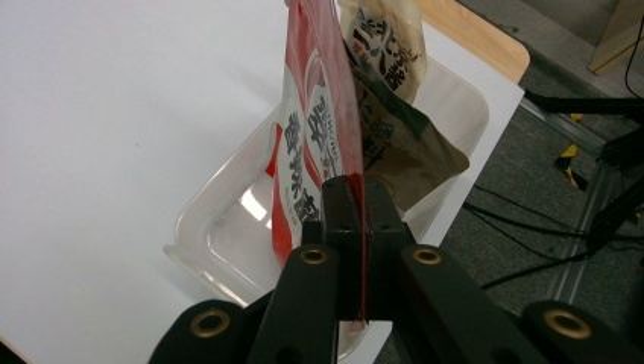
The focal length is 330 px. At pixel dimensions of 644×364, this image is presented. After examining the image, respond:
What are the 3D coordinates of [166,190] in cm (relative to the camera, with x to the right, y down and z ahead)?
(-13.6, 0.8, 28.9)

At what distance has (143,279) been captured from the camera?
10.30 inches

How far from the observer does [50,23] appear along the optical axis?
1.073ft

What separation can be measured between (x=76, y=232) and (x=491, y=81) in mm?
447

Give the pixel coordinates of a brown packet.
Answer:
(395, 143)

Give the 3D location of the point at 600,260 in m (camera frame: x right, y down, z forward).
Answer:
(0.907, 0.255, 1.063)

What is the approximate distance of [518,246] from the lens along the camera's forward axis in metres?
1.030

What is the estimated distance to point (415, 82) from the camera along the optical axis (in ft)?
0.687

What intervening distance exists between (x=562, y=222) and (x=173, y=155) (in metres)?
1.224

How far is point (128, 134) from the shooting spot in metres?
0.300

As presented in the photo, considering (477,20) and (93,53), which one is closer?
(93,53)

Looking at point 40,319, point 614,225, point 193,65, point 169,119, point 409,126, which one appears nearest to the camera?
point 409,126

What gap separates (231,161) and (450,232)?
0.907 metres

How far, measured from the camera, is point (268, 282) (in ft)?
0.902

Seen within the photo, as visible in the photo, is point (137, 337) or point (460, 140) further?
point (460, 140)

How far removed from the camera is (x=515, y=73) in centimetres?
42.4

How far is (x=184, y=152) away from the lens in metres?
0.303

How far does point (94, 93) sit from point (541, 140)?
1.327m
